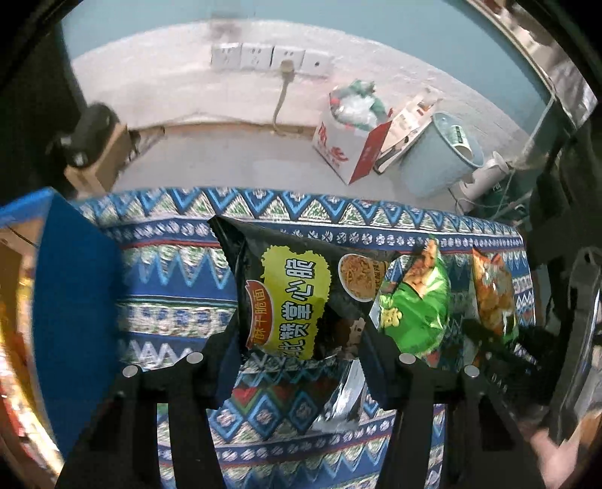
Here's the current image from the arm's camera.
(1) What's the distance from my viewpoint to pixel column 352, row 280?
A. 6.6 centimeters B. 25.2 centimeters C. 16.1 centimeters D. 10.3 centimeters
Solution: D.
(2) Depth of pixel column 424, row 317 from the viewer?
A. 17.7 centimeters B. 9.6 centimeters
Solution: A.
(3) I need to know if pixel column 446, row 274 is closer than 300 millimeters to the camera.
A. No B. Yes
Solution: B.
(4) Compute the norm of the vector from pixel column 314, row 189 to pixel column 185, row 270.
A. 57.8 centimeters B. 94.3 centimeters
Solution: A.
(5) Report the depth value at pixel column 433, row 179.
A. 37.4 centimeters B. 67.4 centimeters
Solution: B.
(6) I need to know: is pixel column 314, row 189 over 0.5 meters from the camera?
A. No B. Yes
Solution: B.
